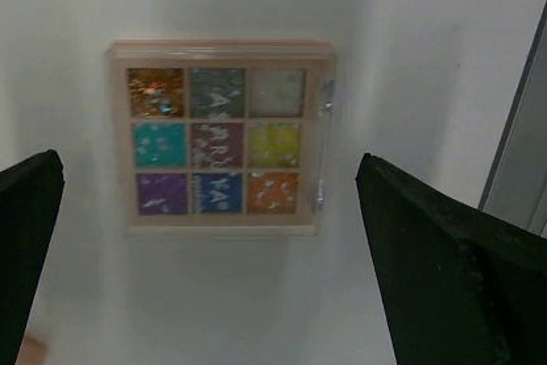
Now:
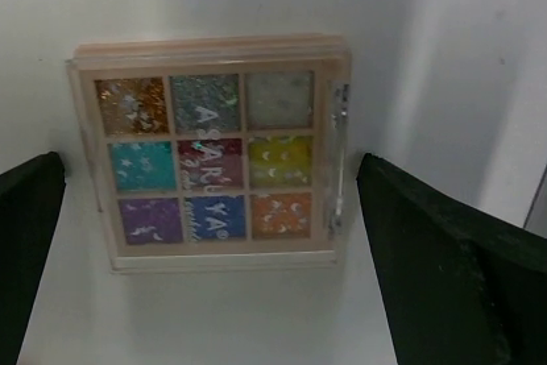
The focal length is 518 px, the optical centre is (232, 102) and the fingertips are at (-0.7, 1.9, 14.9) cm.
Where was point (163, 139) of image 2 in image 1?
[179, 122]
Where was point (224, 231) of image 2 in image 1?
[225, 203]
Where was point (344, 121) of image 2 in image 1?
[329, 113]
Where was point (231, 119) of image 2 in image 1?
[236, 106]
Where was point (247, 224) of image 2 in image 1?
[243, 199]
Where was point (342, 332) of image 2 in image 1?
[318, 303]
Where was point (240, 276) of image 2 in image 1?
[234, 247]
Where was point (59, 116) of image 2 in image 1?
[93, 99]
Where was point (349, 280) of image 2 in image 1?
[328, 253]
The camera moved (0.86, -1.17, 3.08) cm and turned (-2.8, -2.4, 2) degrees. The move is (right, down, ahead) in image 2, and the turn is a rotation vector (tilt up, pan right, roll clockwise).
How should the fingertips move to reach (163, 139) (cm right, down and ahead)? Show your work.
Match in image 1: (179, 122)
Lens distortion: small
With the camera's turn undone = (179, 122) rotated by (2.8, 2.4, -2) degrees = (201, 98)
Shift in y = 98 - 139 = -41 px
Pixels from centre = 98 - 102 = -4 px
Depth = (focal length * move down - pixels from centre * move ahead) / shift = (518 * (-1.17) - (-4) * 3.08) / (-41) = (-606.06 - (-12.32)) / (-41) = -593.74 / (-41) = 14.5 cm
Right of the camera = (x - centre x) * depth / focal length = (163 - 232) * 14.5 / 518 = -1.9 cm
Down from the camera = (y - centre y) * depth / focal length = (139 - 102) * 14.5 / 518 = 1.0 cm
From the fingertips = (right, down, depth) - fingertips = (-1.9, 1.0, 14.5) - (-0.7, 1.9, 14.9) = (-1.2, -0.9, -0.4) cm
Between the fingers? yes
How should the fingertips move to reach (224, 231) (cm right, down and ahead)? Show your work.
Match in image 1: (225, 203)
Lens distortion: small
With the camera's turn undone = (225, 203) rotated by (2.8, 2.4, -2) degrees = (250, 177)
Shift in y = 177 - 231 = -54 px
Pixels from centre = 177 - 102 = 75 px
Depth = (focal length * move down - pixels from centre * move ahead) / shift = (518 * (-1.17) - 75 * 3.08) / (-54) = (-606.06 - 231) / (-54) = -837.06 / (-54) = 15.5 cm
Right of the camera = (x - centre x) * depth / focal length = (224 - 232) * 15.5 / 518 = -0.2 cm
Down from the camera = (y - centre y) * depth / focal length = (231 - 102) * 15.5 / 518 = 3.9 cm
From the fingertips = (right, down, depth) - fingertips = (-0.2, 3.9, 15.5) - (-0.7, 1.9, 14.9) = (0.5, 2.0, 0.6) cm
Between the fingers? maybe
